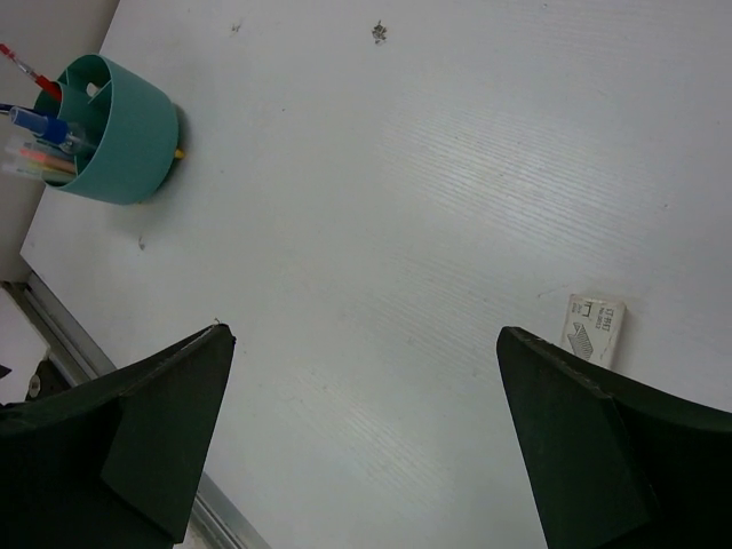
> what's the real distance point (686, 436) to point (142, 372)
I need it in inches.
~4.0 inches
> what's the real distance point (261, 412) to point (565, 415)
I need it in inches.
~13.6 inches
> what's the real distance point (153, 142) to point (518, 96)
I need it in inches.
~14.4 inches
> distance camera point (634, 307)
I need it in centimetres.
~26.9 centimetres
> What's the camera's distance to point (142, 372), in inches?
~3.9 inches
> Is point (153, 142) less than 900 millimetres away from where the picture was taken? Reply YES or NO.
YES
